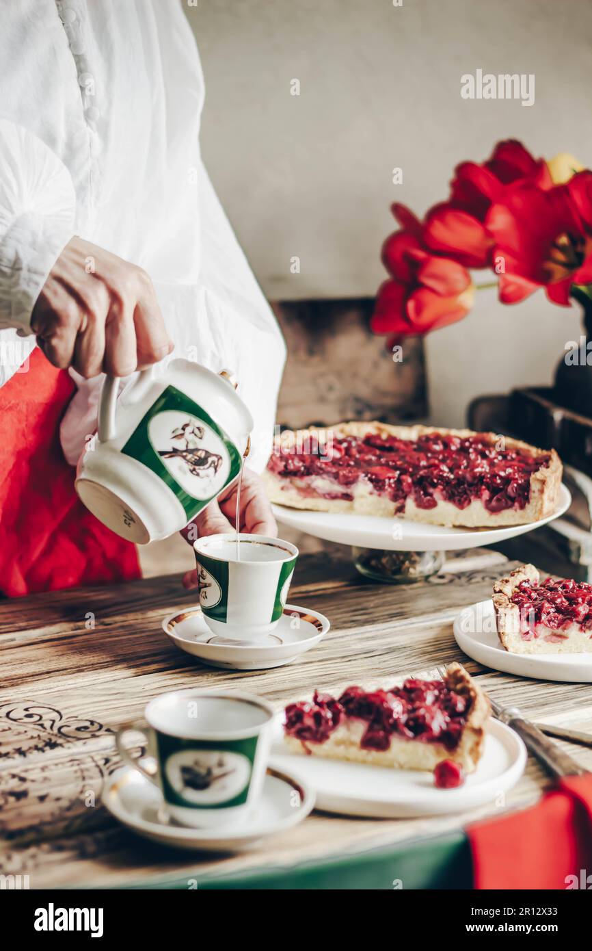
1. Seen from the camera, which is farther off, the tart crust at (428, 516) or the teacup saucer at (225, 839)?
tart crust
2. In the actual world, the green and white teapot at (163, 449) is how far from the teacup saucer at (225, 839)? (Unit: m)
0.27
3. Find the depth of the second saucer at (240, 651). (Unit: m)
1.03
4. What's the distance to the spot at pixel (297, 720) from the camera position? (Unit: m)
0.93
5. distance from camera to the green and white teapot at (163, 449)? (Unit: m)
0.95
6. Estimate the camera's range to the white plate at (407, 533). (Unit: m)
1.22
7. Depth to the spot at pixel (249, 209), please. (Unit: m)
1.75
